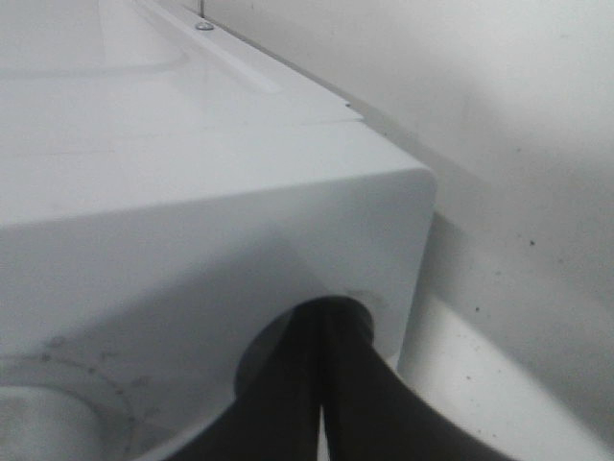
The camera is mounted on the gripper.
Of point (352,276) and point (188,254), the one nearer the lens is point (188,254).
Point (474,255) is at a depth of 12.4 centimeters.
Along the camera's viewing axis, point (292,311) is 10.0 centimeters out.
